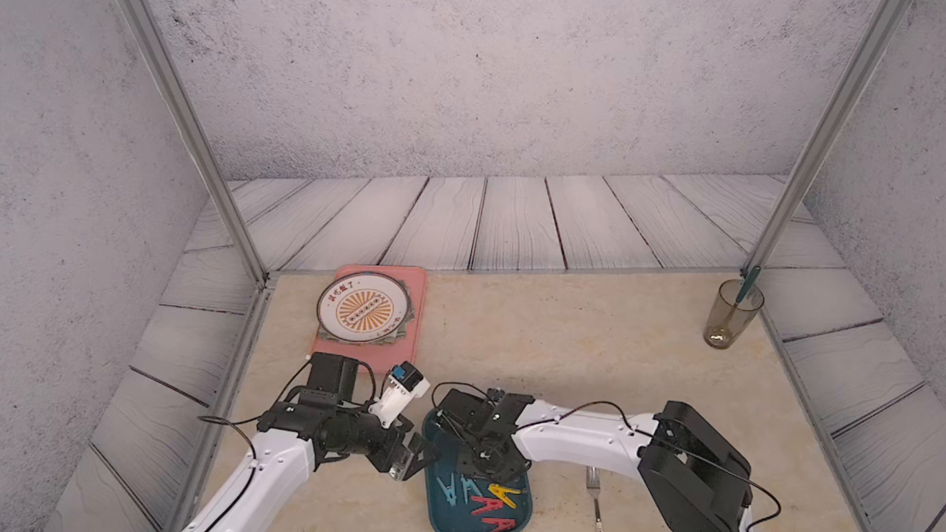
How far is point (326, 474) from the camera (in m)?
0.922
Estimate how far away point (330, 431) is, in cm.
61.0
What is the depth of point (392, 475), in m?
0.732
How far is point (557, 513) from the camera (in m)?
0.875
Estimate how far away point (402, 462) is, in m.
0.725
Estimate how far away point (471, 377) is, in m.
1.051
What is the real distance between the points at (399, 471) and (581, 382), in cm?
45.4
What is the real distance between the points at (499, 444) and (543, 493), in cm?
30.2
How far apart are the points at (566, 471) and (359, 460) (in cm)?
37.9
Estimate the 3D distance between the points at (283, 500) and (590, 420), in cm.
34.2
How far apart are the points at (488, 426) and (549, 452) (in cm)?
9.5
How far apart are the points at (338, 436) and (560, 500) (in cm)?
43.5
